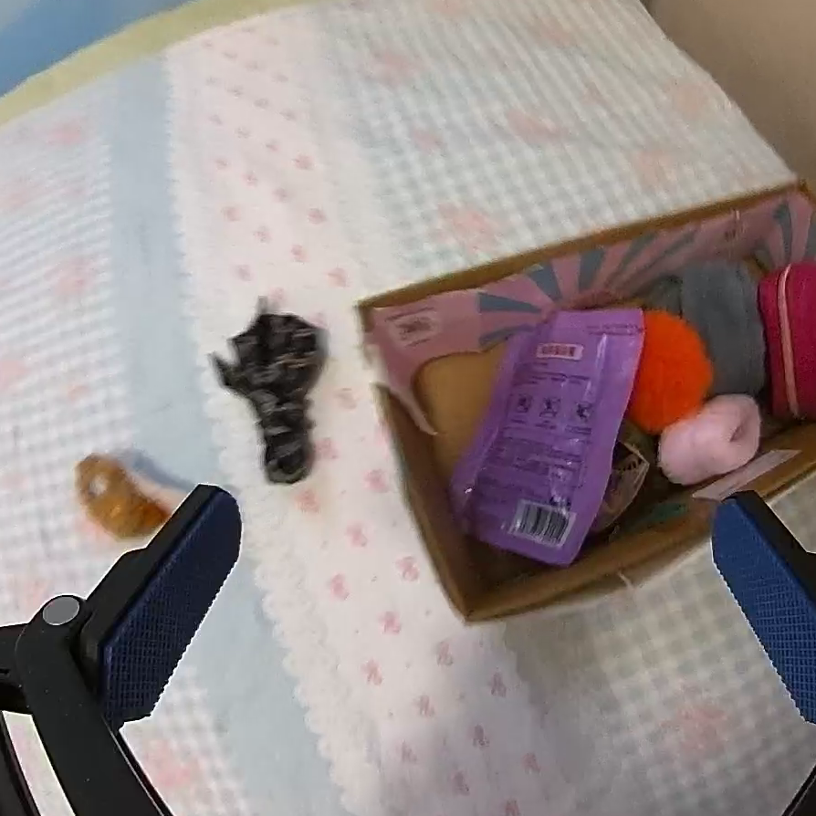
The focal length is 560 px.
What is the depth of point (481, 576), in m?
0.28
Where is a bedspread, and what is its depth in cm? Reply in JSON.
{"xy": [399, 781], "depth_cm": 24.8}
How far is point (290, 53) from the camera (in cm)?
46.1
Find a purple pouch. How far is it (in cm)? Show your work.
Position in the image: (526, 489)
Opposite edges: (507, 548), (585, 310)
Span in pixels = √((585 - 507)² + (548 - 310)²) = 250 px
True span ≈ 13.7 cm
Distance from the camera = focal length · true span / span in pixels = 560 · 13.7 / 250 = 30.7 cm
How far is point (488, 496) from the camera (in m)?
0.30
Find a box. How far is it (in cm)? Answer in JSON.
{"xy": [424, 324], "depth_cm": 28.8}
